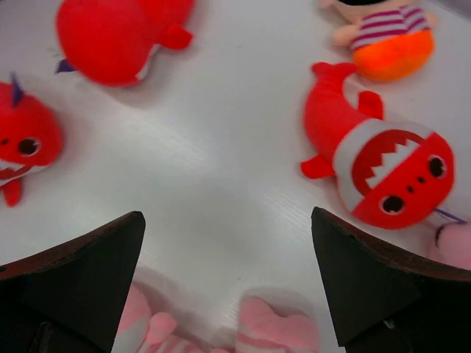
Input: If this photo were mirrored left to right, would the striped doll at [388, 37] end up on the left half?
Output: yes
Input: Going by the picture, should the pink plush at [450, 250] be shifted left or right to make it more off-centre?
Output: right
